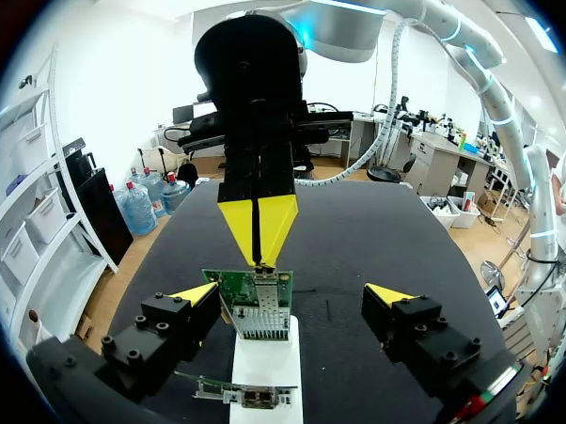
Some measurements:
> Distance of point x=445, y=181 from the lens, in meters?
It's 1.468 meters away.
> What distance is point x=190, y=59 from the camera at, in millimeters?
Its depth is about 2071 millimeters.
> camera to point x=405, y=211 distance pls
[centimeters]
44.6 centimeters, roughly.
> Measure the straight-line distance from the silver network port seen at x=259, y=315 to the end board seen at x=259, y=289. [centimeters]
Estimated: 4.7 centimeters.
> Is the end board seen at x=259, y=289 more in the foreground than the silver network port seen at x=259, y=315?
yes
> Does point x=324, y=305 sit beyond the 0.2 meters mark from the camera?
yes
